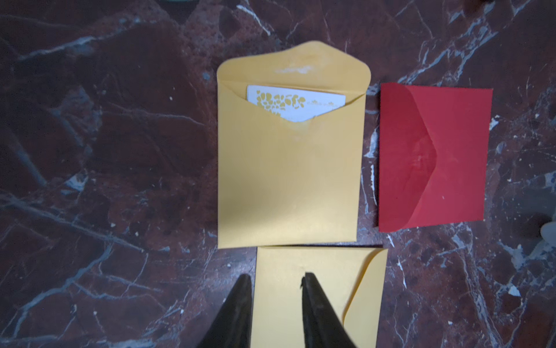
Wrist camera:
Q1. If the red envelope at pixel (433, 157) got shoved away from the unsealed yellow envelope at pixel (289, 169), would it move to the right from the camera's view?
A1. yes

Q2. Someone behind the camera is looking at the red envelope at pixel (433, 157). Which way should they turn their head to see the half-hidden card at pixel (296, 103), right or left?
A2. left

